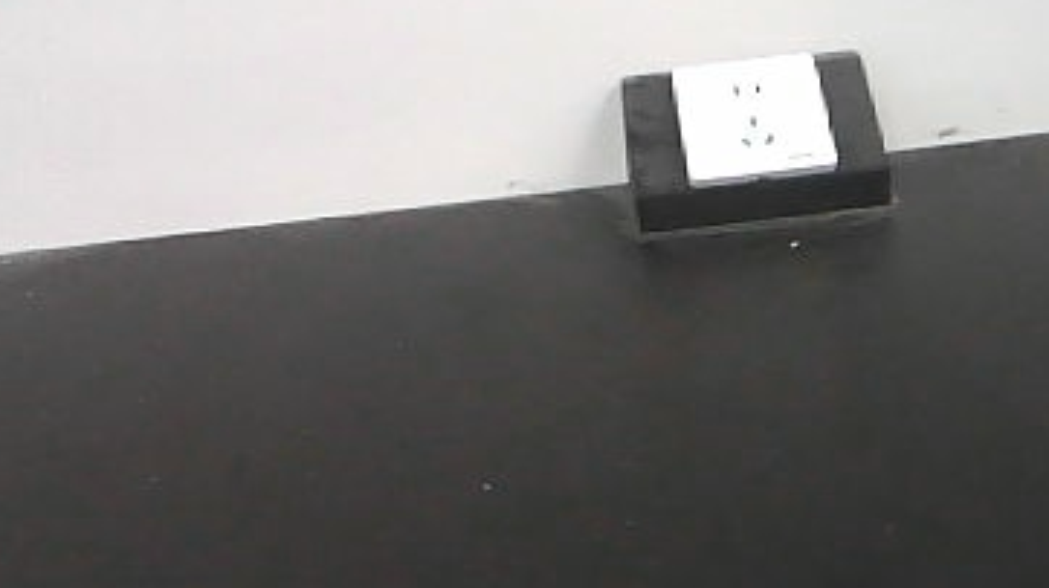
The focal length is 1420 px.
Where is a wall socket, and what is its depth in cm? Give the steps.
Location: (754, 114)
Edges: (681, 128), (827, 109)
Span in the image = √((827 − 681)² + (128 − 109)²) = 147 px
Real span ≈ 8.6 cm
Distance = focal length × real span ÷ span in the image = 1420 × 8.6 ÷ 147 = 83.1 cm
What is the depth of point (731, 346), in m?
0.681
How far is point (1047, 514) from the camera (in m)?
0.532
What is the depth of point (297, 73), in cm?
85.4
